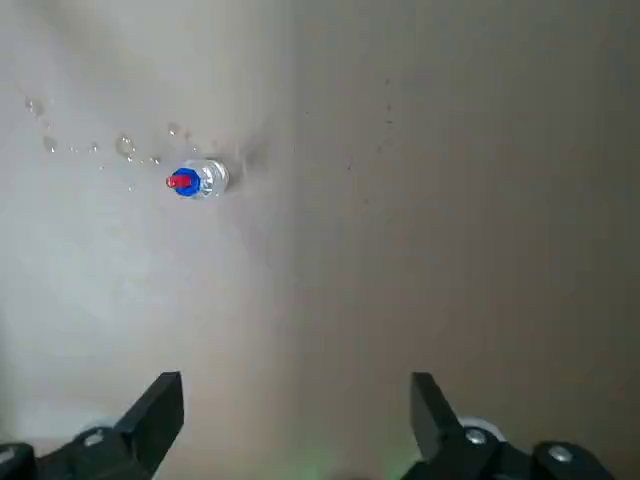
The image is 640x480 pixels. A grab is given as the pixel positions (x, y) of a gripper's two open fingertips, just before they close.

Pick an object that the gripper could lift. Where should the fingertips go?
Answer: [[189, 159], [197, 203]]

